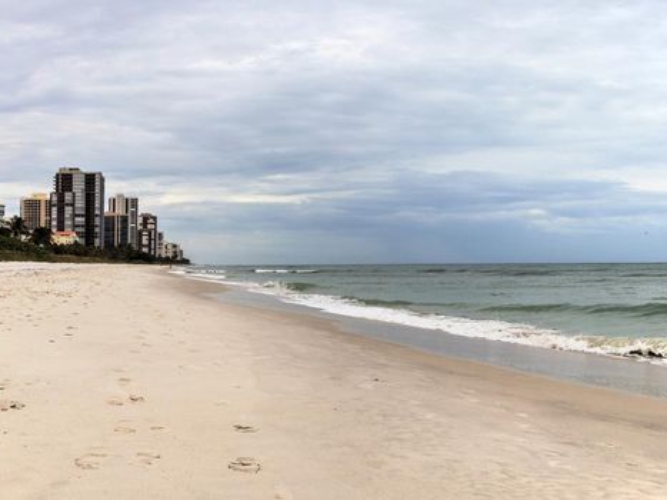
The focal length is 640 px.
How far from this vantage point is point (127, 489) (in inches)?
138

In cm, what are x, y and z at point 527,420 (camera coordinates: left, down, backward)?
(-186, 164, -624)

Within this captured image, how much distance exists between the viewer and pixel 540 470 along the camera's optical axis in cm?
445

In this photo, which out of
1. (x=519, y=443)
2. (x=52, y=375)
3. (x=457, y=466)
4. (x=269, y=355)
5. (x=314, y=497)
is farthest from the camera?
(x=269, y=355)

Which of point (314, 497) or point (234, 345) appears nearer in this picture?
point (314, 497)

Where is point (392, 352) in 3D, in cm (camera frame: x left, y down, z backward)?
(-107, 188, -1186)

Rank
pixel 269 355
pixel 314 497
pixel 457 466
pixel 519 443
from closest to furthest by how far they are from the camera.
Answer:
pixel 314 497, pixel 457 466, pixel 519 443, pixel 269 355

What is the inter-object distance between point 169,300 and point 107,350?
1417cm

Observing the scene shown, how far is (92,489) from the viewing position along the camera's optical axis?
11.3 feet

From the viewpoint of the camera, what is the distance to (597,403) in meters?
7.57

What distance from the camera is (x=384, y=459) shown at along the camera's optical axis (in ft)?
14.8

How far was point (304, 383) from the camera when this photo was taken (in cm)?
756

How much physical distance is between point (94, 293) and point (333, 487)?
21181 mm

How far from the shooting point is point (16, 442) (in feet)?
13.8

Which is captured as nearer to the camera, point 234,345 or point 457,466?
point 457,466

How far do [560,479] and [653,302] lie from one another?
25.9m

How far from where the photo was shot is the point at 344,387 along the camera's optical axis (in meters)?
7.49

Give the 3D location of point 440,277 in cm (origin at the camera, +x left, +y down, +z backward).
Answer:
(-1145, 301, -6946)

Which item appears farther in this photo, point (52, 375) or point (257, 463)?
point (52, 375)

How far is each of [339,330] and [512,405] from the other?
8.89m

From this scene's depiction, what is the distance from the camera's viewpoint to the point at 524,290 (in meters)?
38.0

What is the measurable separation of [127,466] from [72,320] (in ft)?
31.2

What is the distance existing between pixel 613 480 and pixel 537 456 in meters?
0.64
